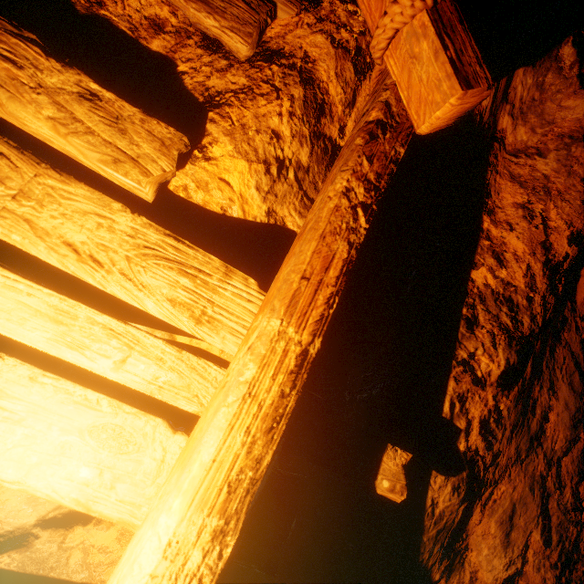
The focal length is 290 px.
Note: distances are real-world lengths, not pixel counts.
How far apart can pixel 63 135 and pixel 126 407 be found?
78 cm

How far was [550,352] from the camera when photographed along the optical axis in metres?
1.80

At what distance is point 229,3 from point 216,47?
16 cm

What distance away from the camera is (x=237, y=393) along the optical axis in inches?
23.8

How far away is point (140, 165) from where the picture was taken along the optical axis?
0.88m

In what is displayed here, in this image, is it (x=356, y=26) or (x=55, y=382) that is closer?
(x=55, y=382)

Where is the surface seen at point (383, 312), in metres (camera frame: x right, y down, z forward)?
(0.39, 0.09, 1.24)

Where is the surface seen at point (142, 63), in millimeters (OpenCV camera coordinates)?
(-582, -891, 1139)

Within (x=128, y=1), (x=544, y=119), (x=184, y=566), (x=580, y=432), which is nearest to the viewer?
(x=184, y=566)

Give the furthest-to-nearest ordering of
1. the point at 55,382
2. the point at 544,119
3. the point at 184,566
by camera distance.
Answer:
1. the point at 544,119
2. the point at 55,382
3. the point at 184,566

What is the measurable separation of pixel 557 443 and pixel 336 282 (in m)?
2.09

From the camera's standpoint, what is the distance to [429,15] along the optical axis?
80 cm

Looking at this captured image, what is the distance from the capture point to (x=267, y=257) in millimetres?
1275

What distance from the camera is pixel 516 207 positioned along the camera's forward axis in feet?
5.33

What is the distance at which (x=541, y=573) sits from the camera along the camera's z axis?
1693 mm

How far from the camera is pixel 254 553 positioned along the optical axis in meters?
0.81

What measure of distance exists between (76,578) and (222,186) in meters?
1.64

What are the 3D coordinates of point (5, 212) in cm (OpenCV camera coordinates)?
(-75, -21, 76)

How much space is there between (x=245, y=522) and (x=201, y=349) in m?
0.73

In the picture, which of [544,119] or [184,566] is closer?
[184,566]

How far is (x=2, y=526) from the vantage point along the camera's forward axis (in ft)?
3.60

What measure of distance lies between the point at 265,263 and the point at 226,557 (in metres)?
0.96
